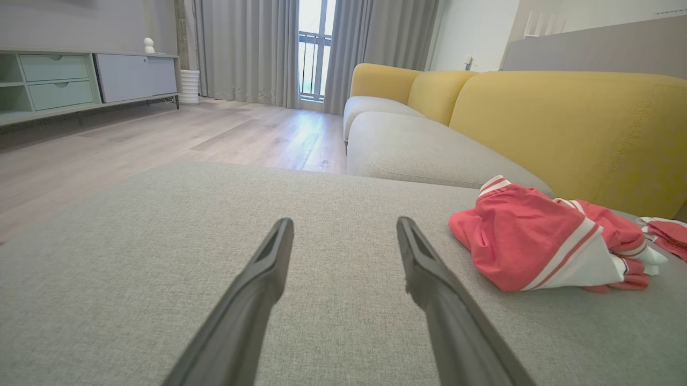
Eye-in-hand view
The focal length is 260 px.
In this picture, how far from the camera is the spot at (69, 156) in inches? 50.3 inches.
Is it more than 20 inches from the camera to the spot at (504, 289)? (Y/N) N.
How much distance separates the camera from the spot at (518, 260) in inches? 8.9 inches.
